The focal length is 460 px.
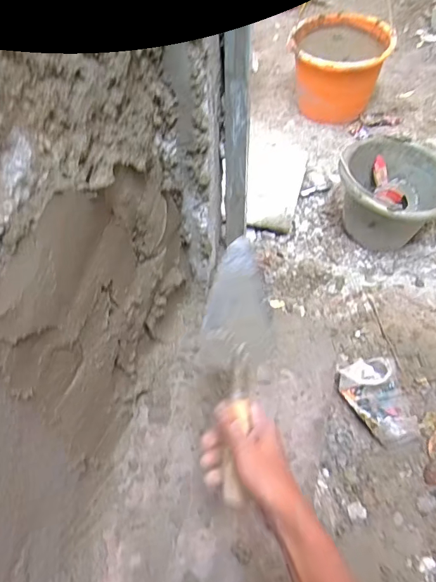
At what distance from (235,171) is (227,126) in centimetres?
8.0

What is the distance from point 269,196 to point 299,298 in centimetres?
27.1

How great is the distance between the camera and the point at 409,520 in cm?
67.3

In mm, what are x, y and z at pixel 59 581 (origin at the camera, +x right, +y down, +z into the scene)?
(-199, 364, 574)

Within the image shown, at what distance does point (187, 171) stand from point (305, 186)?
510 millimetres

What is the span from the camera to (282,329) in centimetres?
82.5

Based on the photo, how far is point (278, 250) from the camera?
98.4 centimetres

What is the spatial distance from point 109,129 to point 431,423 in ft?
2.20

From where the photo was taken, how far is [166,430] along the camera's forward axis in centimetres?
72.2

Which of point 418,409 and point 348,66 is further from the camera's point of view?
point 348,66

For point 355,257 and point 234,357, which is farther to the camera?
point 355,257

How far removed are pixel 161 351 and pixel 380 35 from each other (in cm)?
105.8

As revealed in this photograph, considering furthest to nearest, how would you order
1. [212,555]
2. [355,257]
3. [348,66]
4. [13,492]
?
[348,66]
[355,257]
[212,555]
[13,492]

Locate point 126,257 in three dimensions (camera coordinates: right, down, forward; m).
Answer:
(-0.121, -0.045, 0.604)

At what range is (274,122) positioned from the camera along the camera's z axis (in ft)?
4.36

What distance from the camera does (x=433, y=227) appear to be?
1.03 m

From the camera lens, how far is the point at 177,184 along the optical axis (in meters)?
0.72

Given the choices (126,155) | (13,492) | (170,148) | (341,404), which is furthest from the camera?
(341,404)

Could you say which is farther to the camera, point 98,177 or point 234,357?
point 234,357

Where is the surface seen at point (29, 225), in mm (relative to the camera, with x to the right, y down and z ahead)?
(-167, -58, 405)

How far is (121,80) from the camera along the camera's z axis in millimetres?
504

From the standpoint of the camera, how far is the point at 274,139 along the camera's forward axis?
4.225ft

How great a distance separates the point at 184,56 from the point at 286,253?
1.642 feet
